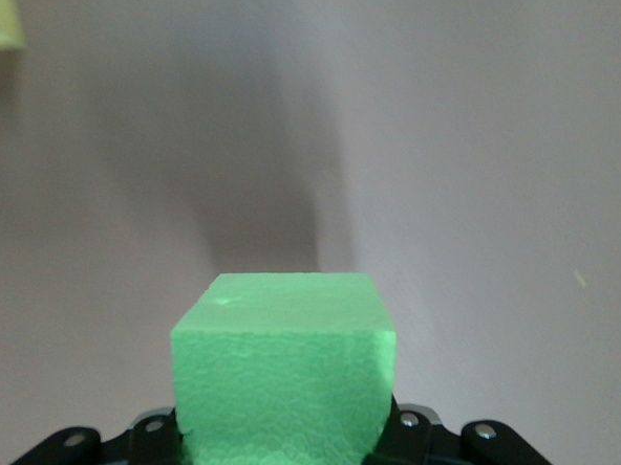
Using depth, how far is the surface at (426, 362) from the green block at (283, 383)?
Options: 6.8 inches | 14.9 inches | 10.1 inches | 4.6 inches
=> 6.8 inches
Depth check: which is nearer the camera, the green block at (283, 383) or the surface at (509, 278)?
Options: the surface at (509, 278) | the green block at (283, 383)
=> the green block at (283, 383)
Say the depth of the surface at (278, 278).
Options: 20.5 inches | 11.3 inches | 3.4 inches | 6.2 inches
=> 6.2 inches
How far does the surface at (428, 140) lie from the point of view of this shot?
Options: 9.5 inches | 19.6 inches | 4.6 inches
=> 9.5 inches
